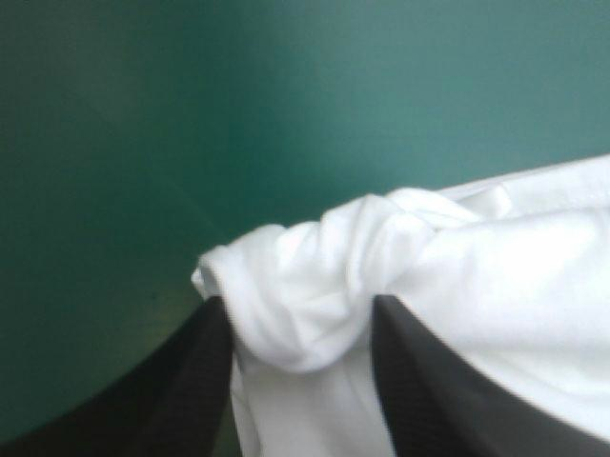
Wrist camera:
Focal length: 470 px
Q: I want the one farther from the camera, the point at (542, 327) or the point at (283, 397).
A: The point at (283, 397)
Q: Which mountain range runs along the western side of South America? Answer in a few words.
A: The Andes
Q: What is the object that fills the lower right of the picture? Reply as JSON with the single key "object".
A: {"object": "white cloth"}
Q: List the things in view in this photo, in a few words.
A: white cloth, dark green surface, two dark gripper fingers
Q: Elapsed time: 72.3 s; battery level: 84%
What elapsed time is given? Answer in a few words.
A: 72.3 s
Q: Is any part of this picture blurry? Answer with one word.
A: Yes
